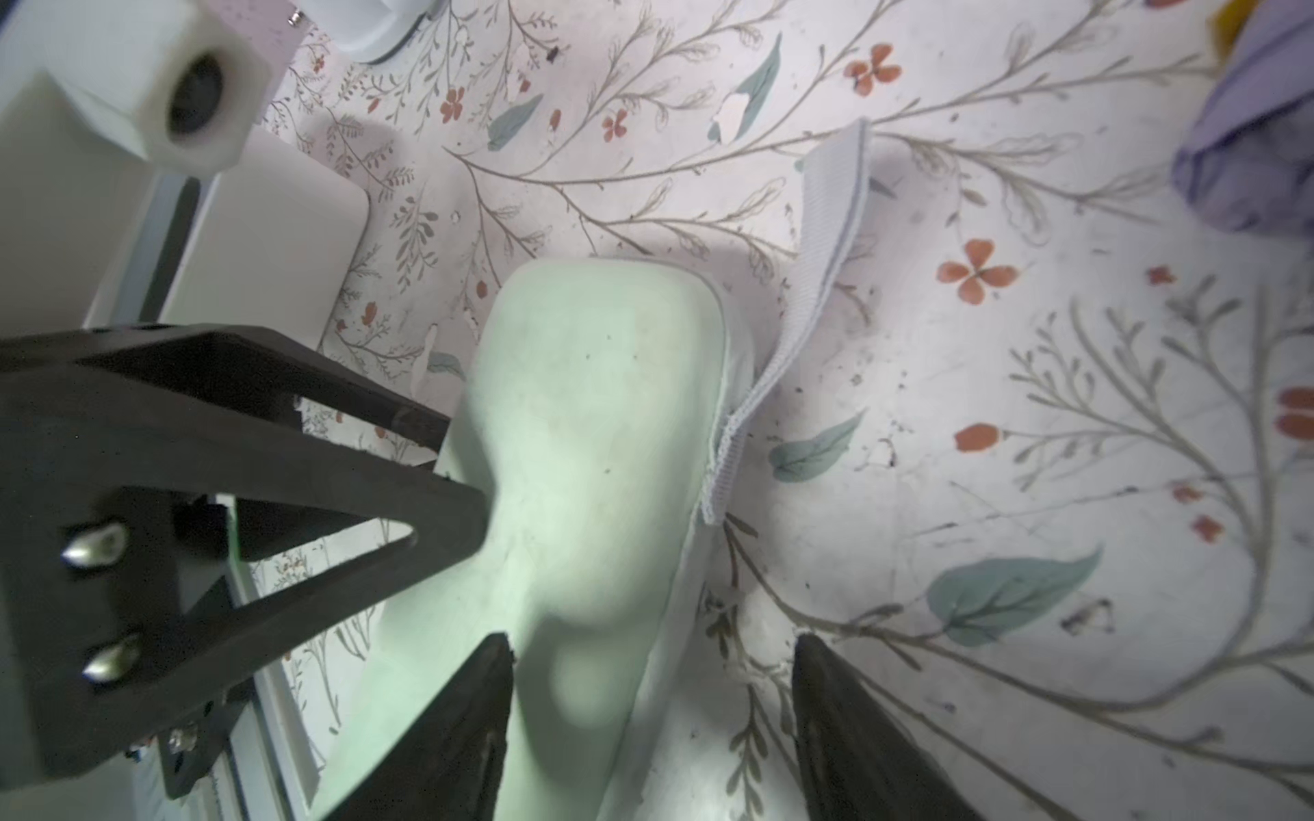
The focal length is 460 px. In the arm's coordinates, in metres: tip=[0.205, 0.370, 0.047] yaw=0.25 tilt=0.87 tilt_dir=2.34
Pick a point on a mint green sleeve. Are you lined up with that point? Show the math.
Mint green sleeve: pixel (590, 425)
Where the gripper would land, going straight down: (668, 657)
Offset right in the picture ≈ -0.013 m
Offset up in the picture ≈ 0.048 m
Picture right, in the arm's axes = (cos(yaw), sin(yaw)) = (cos(0.25), sin(0.25)) = (0.969, 0.247)
Picture up, in the arm's axes = (-sin(yaw), cos(yaw)) = (-0.247, 0.969)
Move = offset right × picture right + offset up × picture up = -0.013 × (0.969, 0.247) + 0.048 × (-0.247, 0.969) = (-0.024, 0.043) m
Goal = tip + move = (0.205, 0.370) + (-0.024, 0.043) = (0.181, 0.413) m
Length of the move = √((-0.024)² + 0.043²) = 0.049 m
Lined up (within 0.02 m)? 0.049 ≥ 0.02, so no
